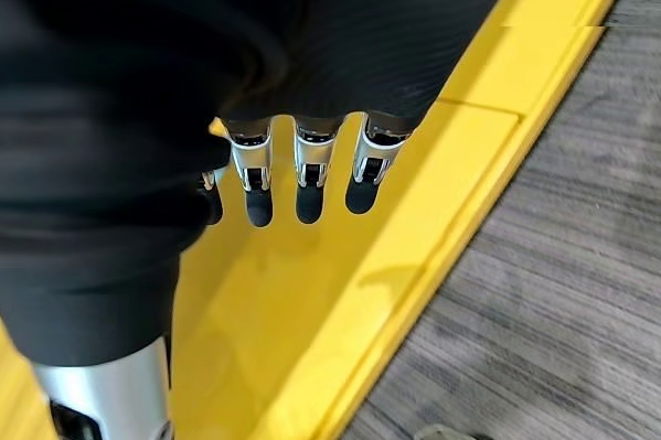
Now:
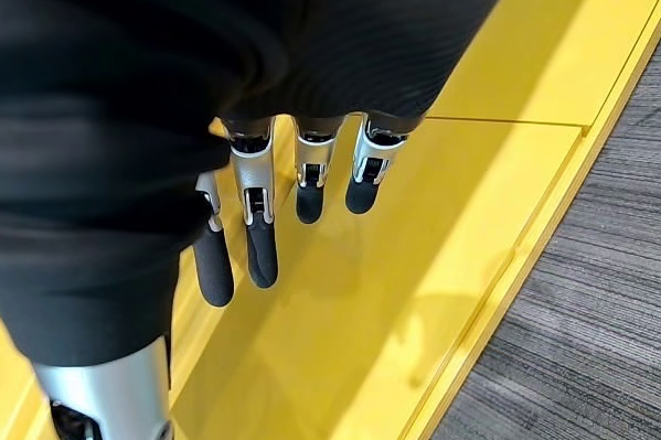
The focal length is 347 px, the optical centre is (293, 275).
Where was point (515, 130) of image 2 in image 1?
[459, 112]
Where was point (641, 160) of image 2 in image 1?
[577, 148]
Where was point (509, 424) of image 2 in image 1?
[436, 388]
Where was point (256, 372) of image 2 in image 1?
[210, 339]
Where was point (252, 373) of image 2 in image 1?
[206, 340]
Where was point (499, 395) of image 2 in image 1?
[429, 362]
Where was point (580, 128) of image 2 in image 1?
[517, 116]
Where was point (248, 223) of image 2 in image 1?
moved
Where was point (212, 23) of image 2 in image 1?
on the gripper
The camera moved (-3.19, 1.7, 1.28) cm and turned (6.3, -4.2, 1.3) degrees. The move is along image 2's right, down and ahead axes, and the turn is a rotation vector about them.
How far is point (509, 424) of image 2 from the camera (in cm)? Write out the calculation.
Same point in image 1: (436, 388)
Lens distortion: small
Without the rotation = (436, 388) rotated by (-6.3, 4.2, -1.3) degrees = (477, 433)
Parallax in x = 477 - 509 = -32 px
Pixels from centre = 477 - 293 = 184 px
Depth = (focal length * move right - pixels from centre * move ahead) / parallax = (347 * (-3.19) - 184 * 1.28) / (-32) = (-1106.93 - 235.52) / (-32) = -1342.45 / (-32) = 42.0 cm
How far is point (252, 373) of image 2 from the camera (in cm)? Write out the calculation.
Same point in image 1: (206, 340)
Lens distortion: small
Without the rotation = (206, 340) rotated by (-6.3, 4.2, -1.3) degrees = (233, 381)
Parallax in x = 233 - 252 = -19 px
Pixels from centre = 233 - 293 = -60 px
Depth = (focal length * move right - pixels from centre * move ahead) / parallax = (347 * (-3.19) - (-60) * 1.28) / (-19) = (-1106.93 - (-76.8)) / (-19) = -1030.13 / (-19) = 54.2 cm
